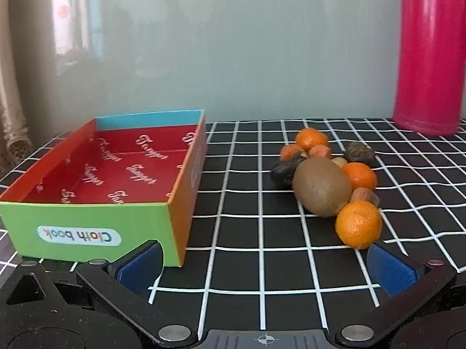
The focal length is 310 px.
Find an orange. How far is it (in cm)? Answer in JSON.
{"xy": [358, 219], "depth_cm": 23.1}
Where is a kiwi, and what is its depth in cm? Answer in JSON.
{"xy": [321, 186], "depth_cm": 27.4}
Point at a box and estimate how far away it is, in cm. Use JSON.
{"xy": [119, 184], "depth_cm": 34.1}
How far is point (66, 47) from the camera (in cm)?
51.3
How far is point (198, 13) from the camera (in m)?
0.511
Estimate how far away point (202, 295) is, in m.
0.202
